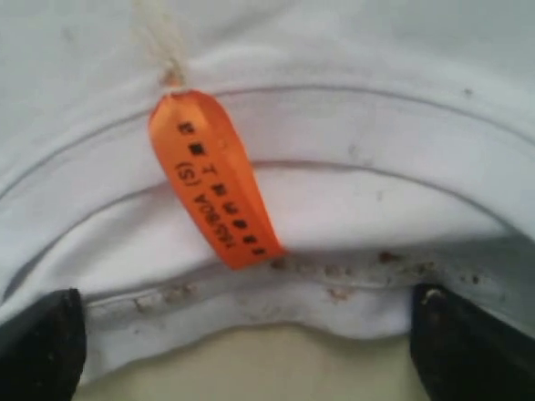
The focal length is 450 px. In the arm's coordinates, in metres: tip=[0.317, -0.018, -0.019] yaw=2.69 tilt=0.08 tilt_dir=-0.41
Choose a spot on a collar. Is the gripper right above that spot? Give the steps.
Collar: pixel (316, 137)
Spot straight below the gripper: (248, 314)
Gap right in the image ≈ 0.016 m
Gap up in the image ≈ 0.050 m
Image right, in the arm's axes = (cos(yaw), sin(yaw)) = (cos(2.69), sin(2.69)) = (-0.900, 0.436)
Image up, in the arm's axes = (-sin(yaw), cos(yaw)) = (-0.436, -0.900)
Move = gap right * image right + gap up * image up = 0.016 * (-0.900, 0.436) + 0.050 * (-0.436, -0.900) = (-0.036, -0.038) m
Target = tip + move = (0.317, -0.018) + (-0.036, -0.038) = (0.281, -0.056) m
Length of the move = sqrt((-0.036)^2 + (-0.038)^2) = 0.052 m
Lined up (within 0.02 m)? 0.052 >= 0.02, so no
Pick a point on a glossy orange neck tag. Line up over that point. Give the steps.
Glossy orange neck tag: pixel (211, 178)
Spot straight below the gripper: (248, 314)
Gap right in the image ≈ -0.008 m
Gap up in the image ≈ 0.040 m
Image right, in the arm's axes = (cos(yaw), sin(yaw)) = (cos(2.69), sin(2.69)) = (-0.900, 0.436)
Image up, in the arm's axes = (-sin(yaw), cos(yaw)) = (-0.436, -0.900)
Move = gap right * image right + gap up * image up = -0.008 * (-0.900, 0.436) + 0.040 * (-0.436, -0.900) = (-0.010, -0.039) m
Target = tip + move = (0.317, -0.018) + (-0.010, -0.039) = (0.307, -0.057) m
Length of the move = sqrt((-0.010)^2 + (-0.039)^2) = 0.040 m
Lined up before moving (within 0.02 m)? 0.040 >= 0.02, so no
